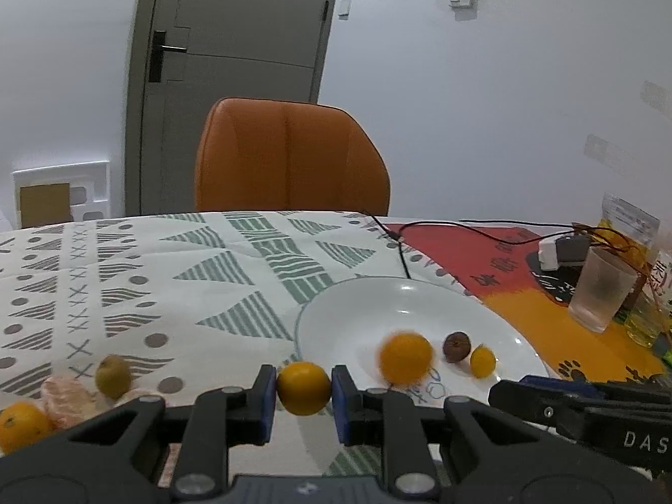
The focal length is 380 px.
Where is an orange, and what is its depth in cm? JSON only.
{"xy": [406, 354], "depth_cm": 23.4}
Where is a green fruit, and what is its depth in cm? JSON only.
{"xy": [112, 377], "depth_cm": 21.8}
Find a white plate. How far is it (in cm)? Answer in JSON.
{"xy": [341, 327], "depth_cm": 30.4}
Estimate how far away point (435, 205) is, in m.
1.148
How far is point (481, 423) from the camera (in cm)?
8.5
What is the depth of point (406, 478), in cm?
6.1
